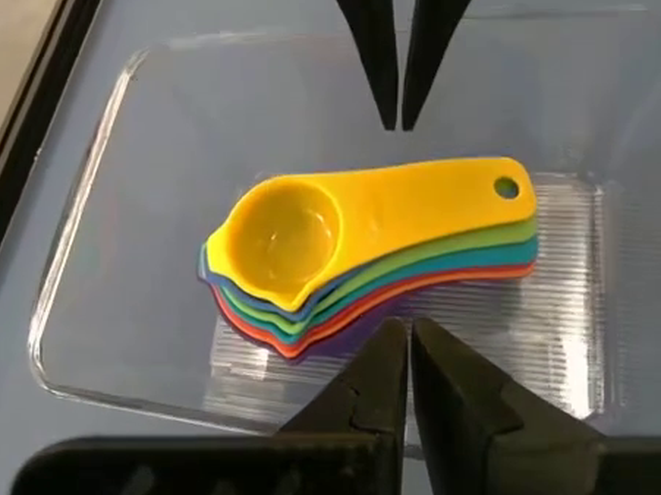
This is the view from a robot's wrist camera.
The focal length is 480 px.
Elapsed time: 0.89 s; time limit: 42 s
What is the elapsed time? 0.89 s
How far back from the lens is the point at (191, 69)? 23.6 cm
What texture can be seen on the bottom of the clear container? Parallel ridges
Could you estimate how far the point at (644, 362) is from the camera? 20.9 cm
What's the range from the camera to the measuring cups at (361, 258)? 18.3 cm
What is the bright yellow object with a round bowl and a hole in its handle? A measuring cup or spoon
how far is the point at (617, 69) from the measuring cups at (361, 258) in real life 20.2 cm
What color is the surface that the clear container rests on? Grayish blue
